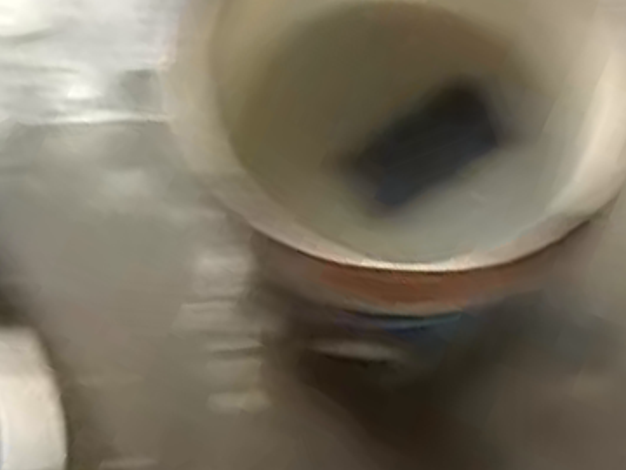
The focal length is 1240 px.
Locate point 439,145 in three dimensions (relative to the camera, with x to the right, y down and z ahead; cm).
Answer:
(10.1, -7.2, 98.8)

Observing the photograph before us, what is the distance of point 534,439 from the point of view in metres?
1.132

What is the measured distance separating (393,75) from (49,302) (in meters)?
0.371

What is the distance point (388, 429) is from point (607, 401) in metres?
0.200

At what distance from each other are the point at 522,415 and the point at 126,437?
35.5cm

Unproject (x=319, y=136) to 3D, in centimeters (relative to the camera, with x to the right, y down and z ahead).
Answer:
(0.6, -9.8, 123.0)

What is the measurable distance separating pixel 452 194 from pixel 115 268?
321 millimetres

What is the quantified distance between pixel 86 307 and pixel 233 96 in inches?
9.56

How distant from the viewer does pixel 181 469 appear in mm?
1102

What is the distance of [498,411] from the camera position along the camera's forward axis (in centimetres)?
114.3

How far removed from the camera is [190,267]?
114.3 centimetres

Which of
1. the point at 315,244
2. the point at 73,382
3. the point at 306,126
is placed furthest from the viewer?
the point at 306,126

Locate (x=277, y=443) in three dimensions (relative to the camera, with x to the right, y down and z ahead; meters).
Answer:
(-0.032, 0.184, 1.119)

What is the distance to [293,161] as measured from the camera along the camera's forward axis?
49.13 inches

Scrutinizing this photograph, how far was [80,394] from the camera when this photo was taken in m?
1.101

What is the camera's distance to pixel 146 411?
110.9 centimetres

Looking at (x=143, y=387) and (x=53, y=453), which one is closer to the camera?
(x=53, y=453)

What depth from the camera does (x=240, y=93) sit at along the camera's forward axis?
117.3cm

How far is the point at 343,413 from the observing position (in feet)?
3.722

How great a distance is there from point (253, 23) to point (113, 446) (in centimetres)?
38.8

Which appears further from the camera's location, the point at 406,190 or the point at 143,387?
the point at 143,387

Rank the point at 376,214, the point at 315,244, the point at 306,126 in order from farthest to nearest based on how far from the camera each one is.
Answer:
the point at 306,126 → the point at 376,214 → the point at 315,244

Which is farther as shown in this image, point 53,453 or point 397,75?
point 397,75
